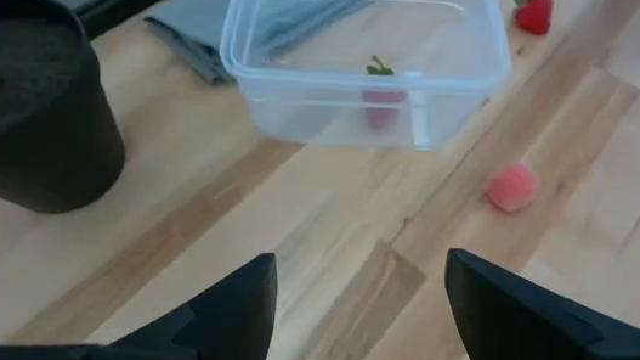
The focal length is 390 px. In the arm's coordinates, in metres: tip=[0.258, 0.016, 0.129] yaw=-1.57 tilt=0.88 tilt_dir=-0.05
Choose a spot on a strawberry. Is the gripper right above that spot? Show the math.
Strawberry: pixel (533, 5)
Going straight down, the gripper lands at: (324, 354)
Gap right in the picture ≈ 0.186 m
Gap up in the picture ≈ 0.292 m
Picture right, in the arm's axes = (cos(yaw), sin(yaw)) = (cos(-1.57), sin(-1.57)) = (0.001, -1.000)
Picture up, in the arm's axes = (-sin(yaw), cos(yaw)) = (1.000, 0.001)
Move = gap right · picture right + gap up · picture up = 0.186 · (0.001, -1.000) + 0.292 · (1.000, 0.001) = (0.292, -0.186) m
Target = tip + move = (0.258, 0.016) + (0.292, -0.186) = (0.550, -0.170) m
Distance to move = √(0.292² + (-0.186)²) = 0.346 m
Lined up (within 0.02 m)? 0.346 ≥ 0.02, so no
